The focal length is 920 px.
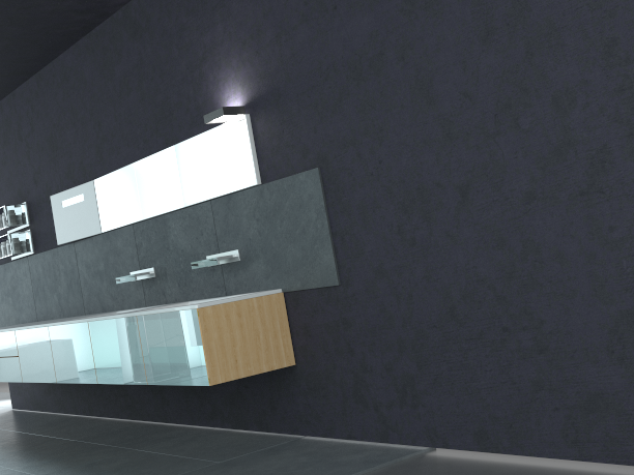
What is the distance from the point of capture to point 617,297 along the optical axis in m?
4.54

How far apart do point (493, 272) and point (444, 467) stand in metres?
1.13

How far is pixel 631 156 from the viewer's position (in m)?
4.39

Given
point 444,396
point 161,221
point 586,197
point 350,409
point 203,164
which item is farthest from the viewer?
point 161,221

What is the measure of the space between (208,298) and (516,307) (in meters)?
3.15

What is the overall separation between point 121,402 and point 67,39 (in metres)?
3.63

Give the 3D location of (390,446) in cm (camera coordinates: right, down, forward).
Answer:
(46, 133, 594)

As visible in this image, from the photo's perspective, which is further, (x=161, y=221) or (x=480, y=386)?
(x=161, y=221)

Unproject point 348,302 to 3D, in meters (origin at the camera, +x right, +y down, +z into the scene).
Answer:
(0.21, 0.43, 6.13)

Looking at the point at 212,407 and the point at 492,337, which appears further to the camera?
the point at 212,407

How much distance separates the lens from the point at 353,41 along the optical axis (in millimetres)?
5775

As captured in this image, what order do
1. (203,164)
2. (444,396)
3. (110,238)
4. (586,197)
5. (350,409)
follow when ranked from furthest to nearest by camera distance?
(110,238)
(203,164)
(350,409)
(444,396)
(586,197)

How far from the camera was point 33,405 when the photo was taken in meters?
11.1

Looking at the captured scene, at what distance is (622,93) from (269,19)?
283cm

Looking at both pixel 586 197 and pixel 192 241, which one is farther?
pixel 192 241

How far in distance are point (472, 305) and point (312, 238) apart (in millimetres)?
1435

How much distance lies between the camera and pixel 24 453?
7984 millimetres

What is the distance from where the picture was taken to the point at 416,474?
5.20m

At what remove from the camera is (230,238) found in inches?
281

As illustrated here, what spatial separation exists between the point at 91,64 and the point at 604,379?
5941mm

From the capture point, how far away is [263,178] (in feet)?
22.0

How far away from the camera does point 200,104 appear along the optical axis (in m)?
7.28

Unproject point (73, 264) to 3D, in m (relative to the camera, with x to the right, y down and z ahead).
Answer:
(-2.59, 0.29, 9.61)
